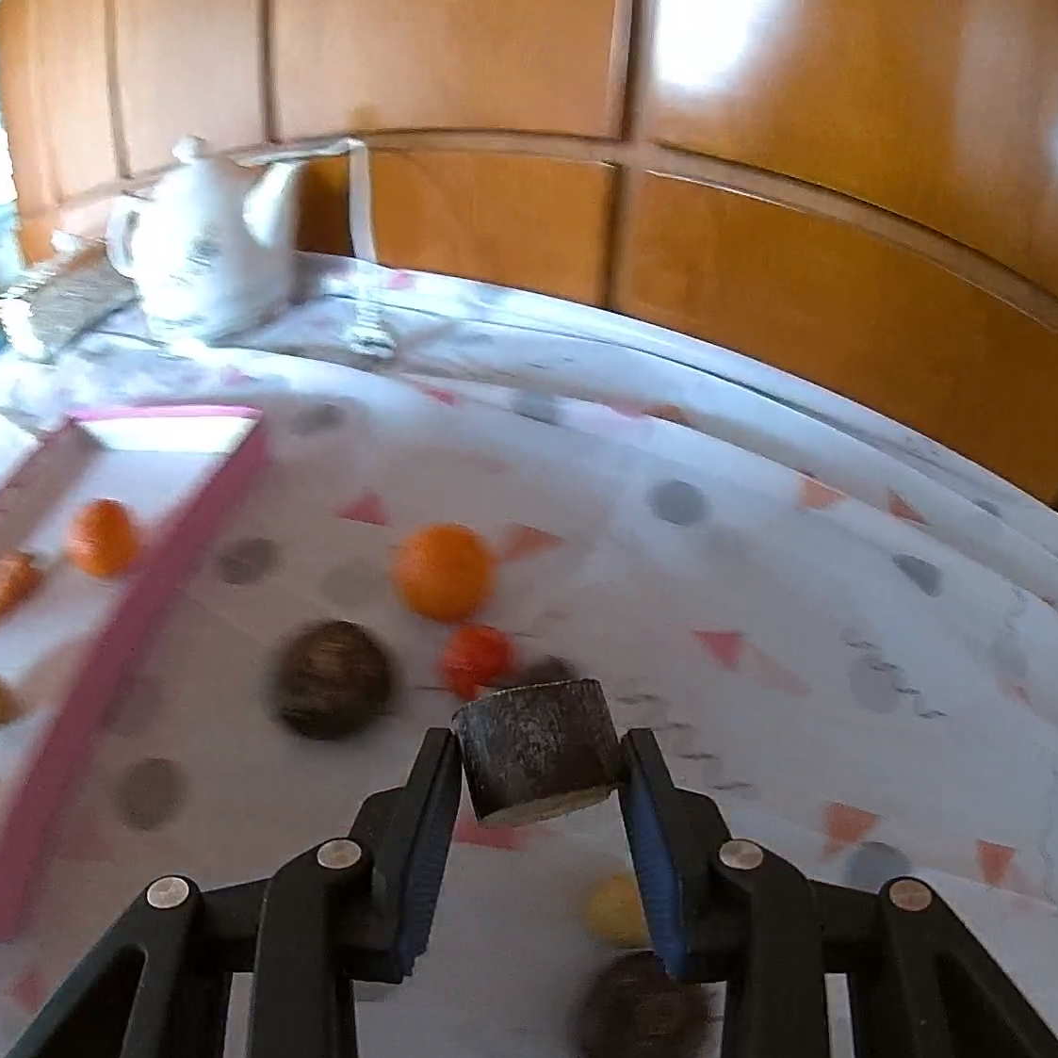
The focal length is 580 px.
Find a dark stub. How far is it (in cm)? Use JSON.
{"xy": [534, 750], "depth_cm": 10.7}
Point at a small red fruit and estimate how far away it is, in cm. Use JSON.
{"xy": [478, 659], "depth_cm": 20.9}
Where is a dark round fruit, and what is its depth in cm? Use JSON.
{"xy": [645, 1031], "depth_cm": 12.8}
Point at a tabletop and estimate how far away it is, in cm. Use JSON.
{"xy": [787, 593], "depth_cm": 26.6}
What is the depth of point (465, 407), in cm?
32.5
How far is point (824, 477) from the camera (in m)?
0.32
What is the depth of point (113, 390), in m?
0.38
